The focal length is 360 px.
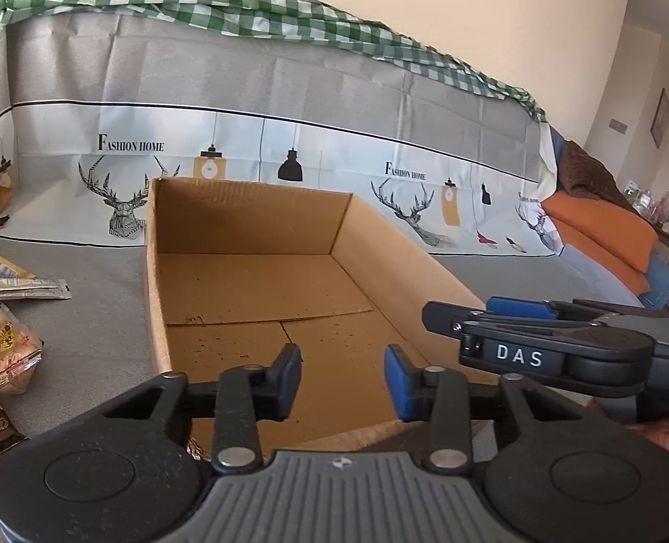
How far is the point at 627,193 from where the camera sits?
2.435 meters

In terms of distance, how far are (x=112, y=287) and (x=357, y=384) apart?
31.0cm

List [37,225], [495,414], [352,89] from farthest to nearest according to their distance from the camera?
1. [352,89]
2. [37,225]
3. [495,414]

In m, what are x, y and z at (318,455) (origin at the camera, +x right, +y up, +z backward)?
(-0.003, -0.035, -0.062)

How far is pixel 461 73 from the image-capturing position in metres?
0.861

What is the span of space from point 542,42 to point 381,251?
137.8 cm

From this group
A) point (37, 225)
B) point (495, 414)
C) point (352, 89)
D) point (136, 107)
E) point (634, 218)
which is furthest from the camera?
point (634, 218)

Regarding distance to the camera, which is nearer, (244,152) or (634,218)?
(244,152)

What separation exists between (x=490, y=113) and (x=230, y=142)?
0.805 m

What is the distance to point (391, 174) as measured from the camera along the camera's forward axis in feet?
2.741

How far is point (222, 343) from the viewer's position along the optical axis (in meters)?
0.343

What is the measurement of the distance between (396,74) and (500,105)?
0.453 m

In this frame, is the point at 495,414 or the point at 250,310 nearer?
the point at 495,414

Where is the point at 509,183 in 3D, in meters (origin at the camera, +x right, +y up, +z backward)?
(0.594, 0.300, -1.098)

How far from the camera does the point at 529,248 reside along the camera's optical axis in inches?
40.55

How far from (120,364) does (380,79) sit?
76.5 cm

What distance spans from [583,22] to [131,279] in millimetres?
2078

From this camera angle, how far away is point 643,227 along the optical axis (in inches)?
40.01

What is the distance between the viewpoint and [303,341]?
382 millimetres

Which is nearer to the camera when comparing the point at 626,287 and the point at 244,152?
the point at 244,152

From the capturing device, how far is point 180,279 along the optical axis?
0.397 meters

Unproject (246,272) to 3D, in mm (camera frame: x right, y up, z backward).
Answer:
(-113, -2, -452)

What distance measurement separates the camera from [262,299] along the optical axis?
41.8 cm
